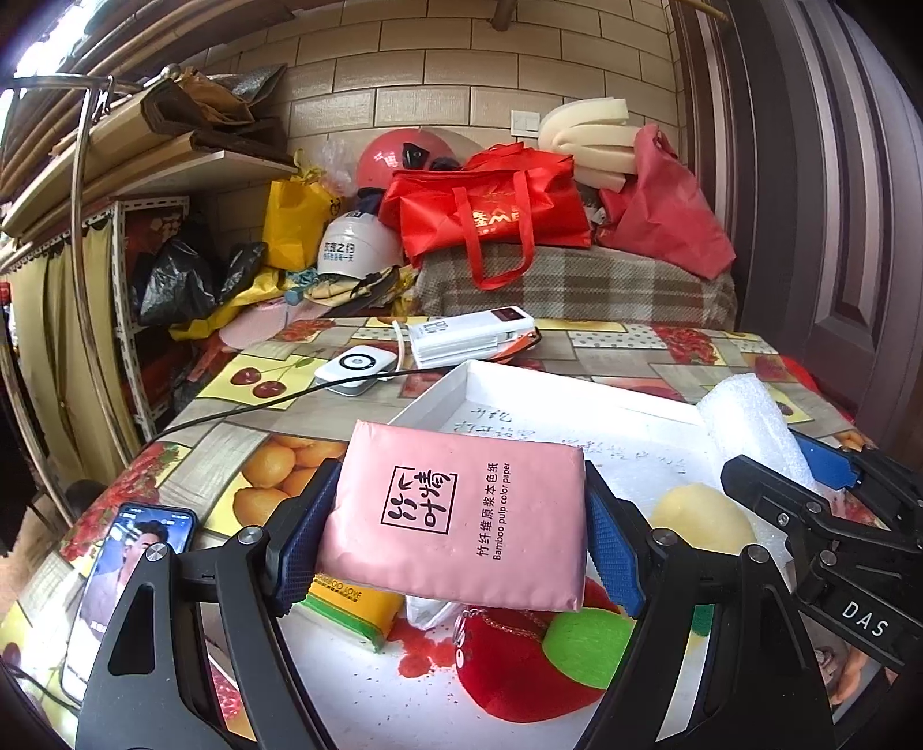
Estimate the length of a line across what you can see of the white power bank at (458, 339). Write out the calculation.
Real span ≈ 15.1 cm
Opposite edges: (410, 347), (536, 328)
Span in the image = √((536 - 410)² + (347 - 328)²) = 127 px
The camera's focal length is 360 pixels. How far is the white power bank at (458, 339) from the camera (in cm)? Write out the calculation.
Distance = focal length × real span / span in the image = 360 × 15.1 / 127 = 42.8 cm
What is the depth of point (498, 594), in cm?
7.6
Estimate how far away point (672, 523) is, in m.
0.134
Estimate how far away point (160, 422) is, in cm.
73.9
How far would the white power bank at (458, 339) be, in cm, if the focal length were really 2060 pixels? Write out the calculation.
Distance = focal length × real span / span in the image = 2060 × 15.1 / 127 = 244.9 cm
